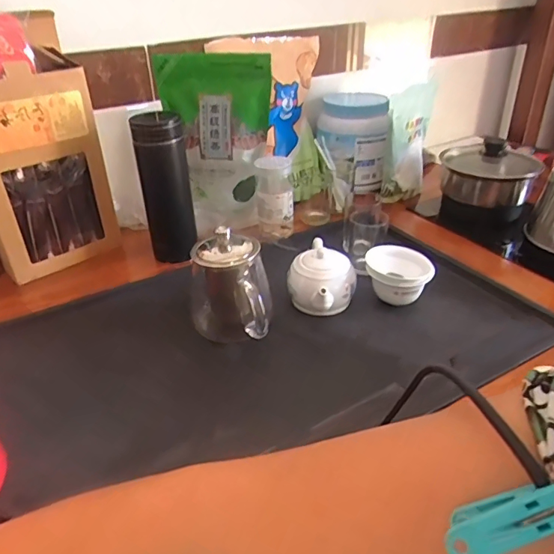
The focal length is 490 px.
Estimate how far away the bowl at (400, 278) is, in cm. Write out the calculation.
Opposite edges: (366, 270), (435, 270)
Physical size ~ 8.2 cm
Size in pixels = 435 - 366 = 69 px
Distance = focal length * physical size / size in pixels = 490 * 8.2 / 69 = 58.2 cm
